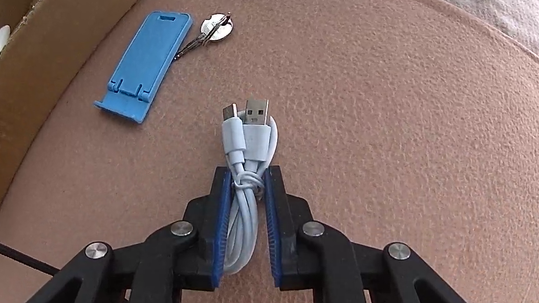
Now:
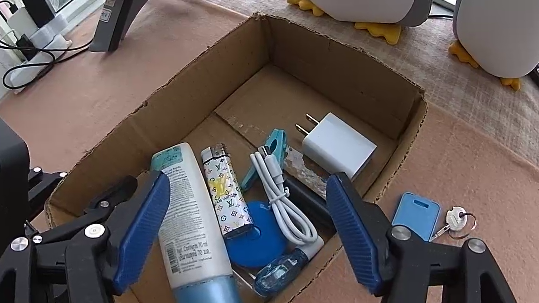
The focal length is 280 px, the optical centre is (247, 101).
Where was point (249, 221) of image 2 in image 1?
hidden
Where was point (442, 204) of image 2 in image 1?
[198, 15]
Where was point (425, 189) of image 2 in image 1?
[180, 6]
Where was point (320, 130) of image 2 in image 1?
out of view
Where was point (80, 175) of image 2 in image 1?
out of view
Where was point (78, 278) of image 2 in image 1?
on the gripper
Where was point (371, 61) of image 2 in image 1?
out of view
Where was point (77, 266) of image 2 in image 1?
on the gripper
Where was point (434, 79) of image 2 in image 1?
out of view
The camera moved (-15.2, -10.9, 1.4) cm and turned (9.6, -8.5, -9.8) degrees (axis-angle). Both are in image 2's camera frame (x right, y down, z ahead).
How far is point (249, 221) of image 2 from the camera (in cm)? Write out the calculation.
In image 1: hidden, so can't triangulate
Depth by eye ≈ 17.3 cm
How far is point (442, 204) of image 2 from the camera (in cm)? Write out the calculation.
In image 1: (198, 15)
Lens distortion: too large to triangulate
Depth by eye ≈ 17.1 cm
